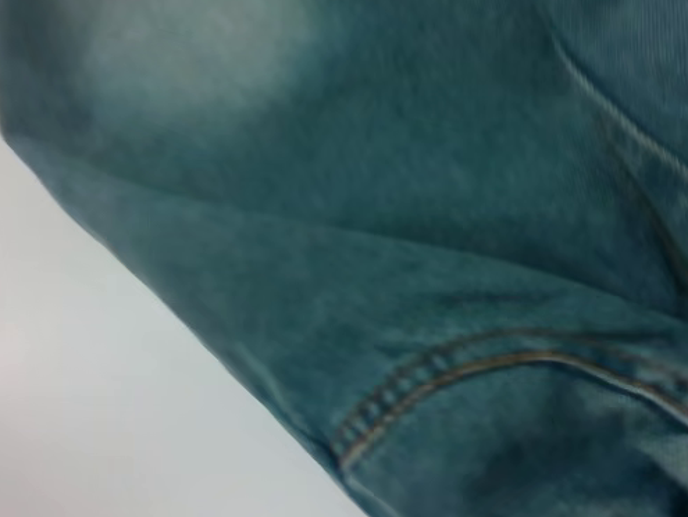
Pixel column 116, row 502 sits 27.1 centimeters from the camera.
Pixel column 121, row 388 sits 28.4 centimeters from the camera.
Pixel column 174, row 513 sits 26.3 centimeters from the camera.
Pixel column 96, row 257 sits 30.3 centimeters from the camera.
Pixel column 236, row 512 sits 25.6 centimeters from the camera.
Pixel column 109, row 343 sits 29.1 centimeters from the camera.
